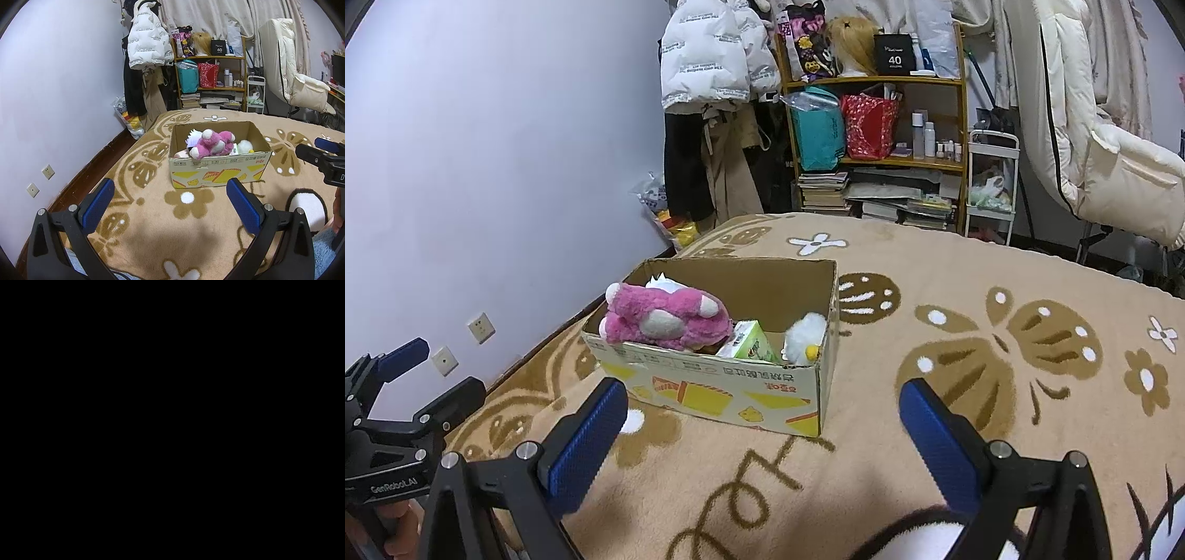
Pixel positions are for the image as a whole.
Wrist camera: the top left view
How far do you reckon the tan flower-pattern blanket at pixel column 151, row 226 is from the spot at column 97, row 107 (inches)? 44.6 inches
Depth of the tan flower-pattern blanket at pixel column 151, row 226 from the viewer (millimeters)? 243 millimeters
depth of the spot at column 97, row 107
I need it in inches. 41.5 inches
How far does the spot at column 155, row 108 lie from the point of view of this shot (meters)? 1.313 meters
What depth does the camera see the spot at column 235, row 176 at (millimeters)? 291 millimeters
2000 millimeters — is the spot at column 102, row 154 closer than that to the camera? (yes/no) Yes
